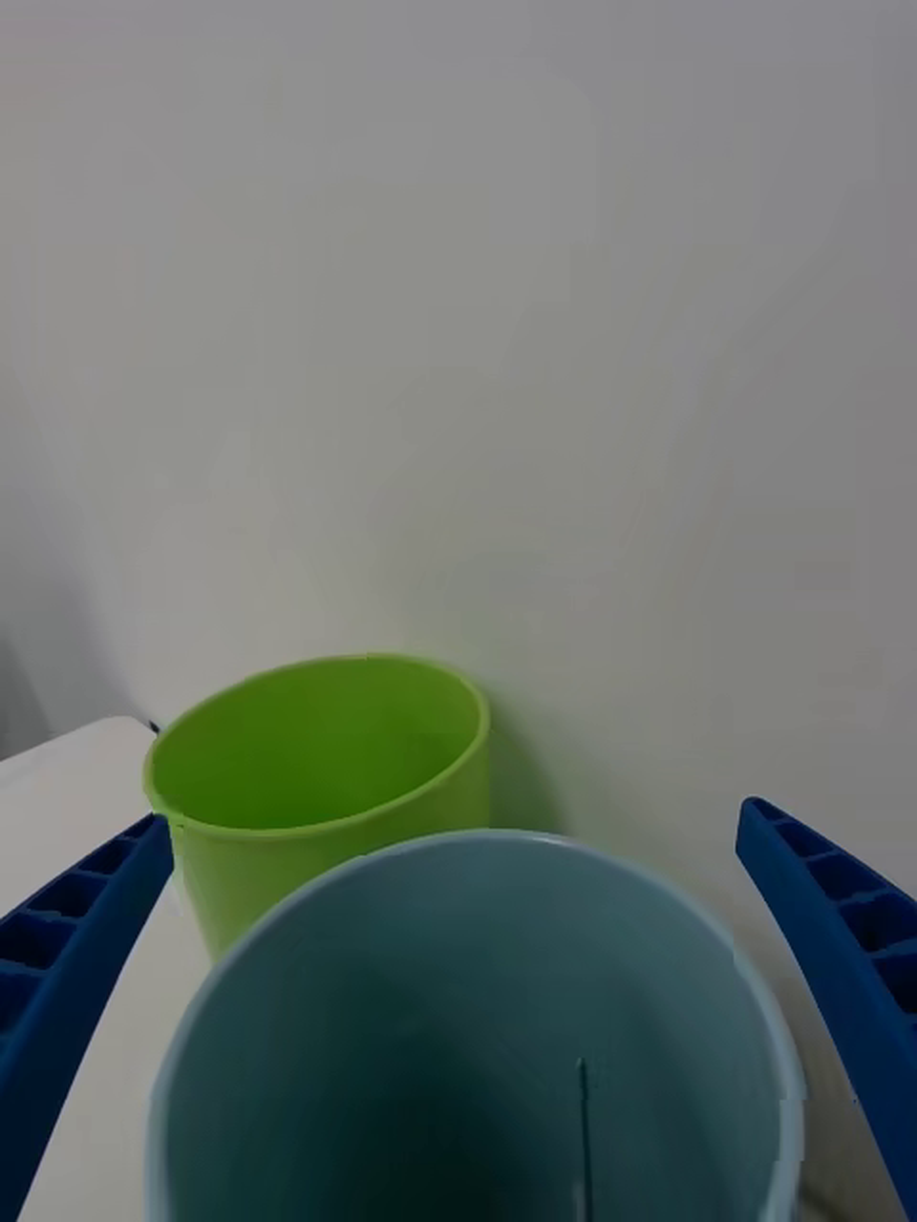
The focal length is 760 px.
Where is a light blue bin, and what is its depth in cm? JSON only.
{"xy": [478, 1030], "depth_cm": 28.9}
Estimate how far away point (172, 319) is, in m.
0.50
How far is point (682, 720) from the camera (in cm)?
32.1
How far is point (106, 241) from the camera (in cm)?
53.1
